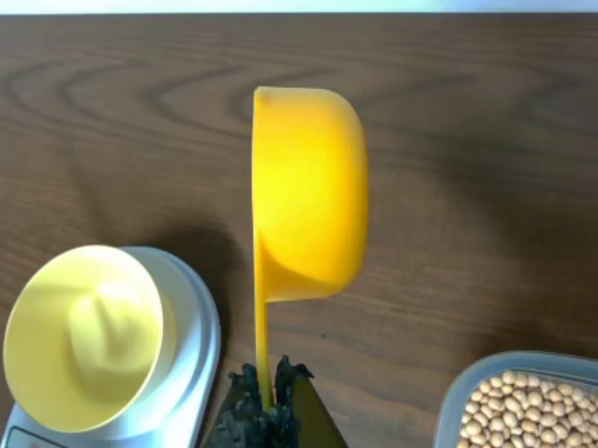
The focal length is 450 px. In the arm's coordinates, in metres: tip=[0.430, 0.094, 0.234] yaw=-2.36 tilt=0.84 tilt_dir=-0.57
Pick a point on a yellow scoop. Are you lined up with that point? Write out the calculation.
Yellow scoop: at (319, 185)
Where the gripper would land if lowered straight down: (339, 427)
Gap right in the image ≈ 0.015 m (measured in the arm's xy plane; from this camera angle, the point appears left of the landing spot)
Gap up in the image ≈ 0.051 m
Image right, in the arm's axes = (cos(yaw), sin(yaw)) = (cos(-2.36), sin(-2.36)) = (-0.710, -0.704)
Image up, in the arm's axes = (-sin(yaw), cos(yaw)) = (0.704, -0.710)
Move = gap right × image right + gap up × image up = 0.015 × (-0.710, -0.704) + 0.051 × (0.704, -0.710) = (0.025, -0.047) m
Goal = tip + move = (0.430, 0.094) + (0.025, -0.047) = (0.455, 0.047) m
Length of the move = √(0.025² + (-0.047)²) = 0.053 m
Lined up (within 0.02 m)? 0.053 ≥ 0.02, so no
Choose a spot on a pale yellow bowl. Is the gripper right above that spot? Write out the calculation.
Pale yellow bowl: at (89, 345)
Where the gripper would land if lowered straight down: (339, 427)
Gap right in the image ≈ -0.178 m
Gap up in the image ≈ 0.055 m
Image right, in the arm's axes = (cos(yaw), sin(yaw)) = (cos(-2.36), sin(-2.36)) = (-0.710, -0.704)
Image up, in the arm's axes = (-sin(yaw), cos(yaw)) = (0.704, -0.710)
Move = gap right × image right + gap up × image up = -0.178 × (-0.710, -0.704) + 0.055 × (0.704, -0.710) = (0.165, 0.086) m
Goal = tip + move = (0.430, 0.094) + (0.165, 0.086) = (0.595, 0.180) m
Length of the move = √(0.165² + 0.086²) = 0.186 m
Lined up (within 0.02 m)? 0.186 ≥ 0.02, so no
